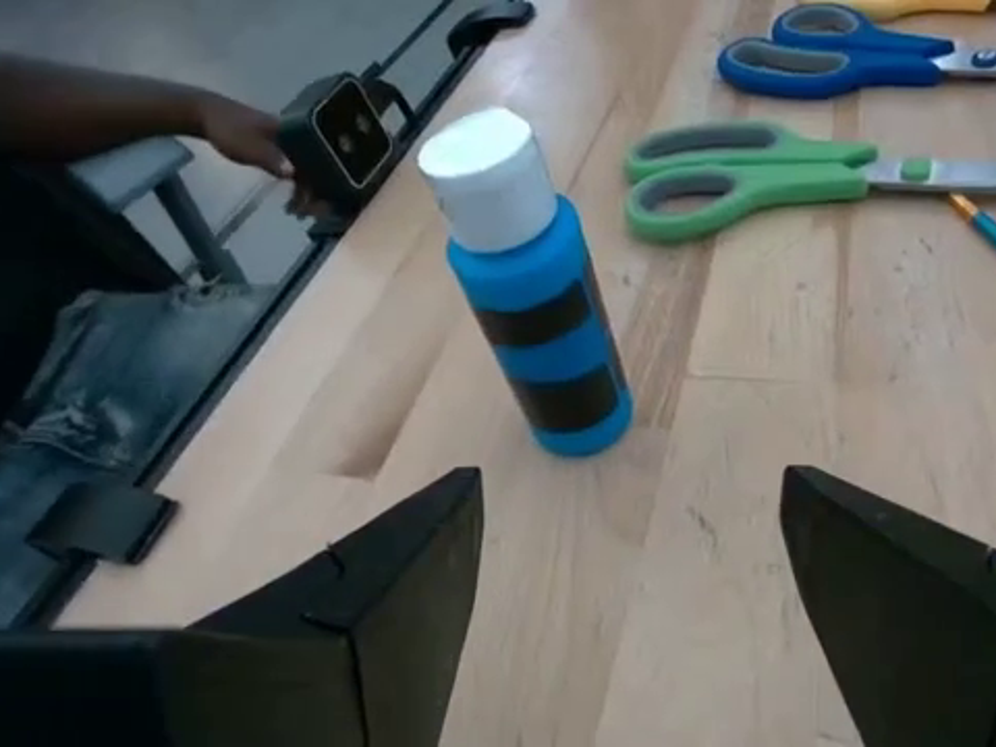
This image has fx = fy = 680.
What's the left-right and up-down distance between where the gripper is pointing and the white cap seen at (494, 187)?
left by 0.026 m; up by 0.043 m
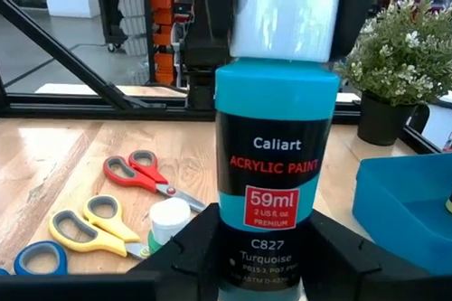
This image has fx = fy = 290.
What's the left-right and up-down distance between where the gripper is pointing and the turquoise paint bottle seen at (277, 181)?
right by 0.002 m; up by 0.026 m
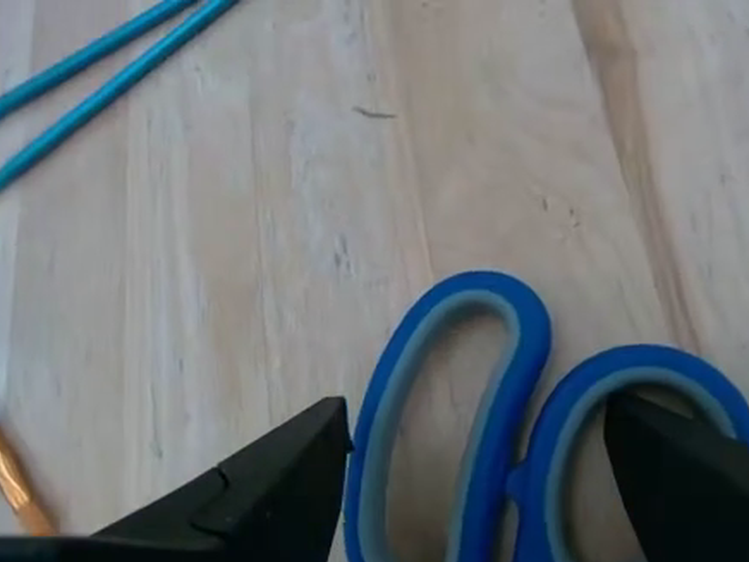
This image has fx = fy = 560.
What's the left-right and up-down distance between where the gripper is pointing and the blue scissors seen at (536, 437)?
right by 0.011 m; down by 0.001 m
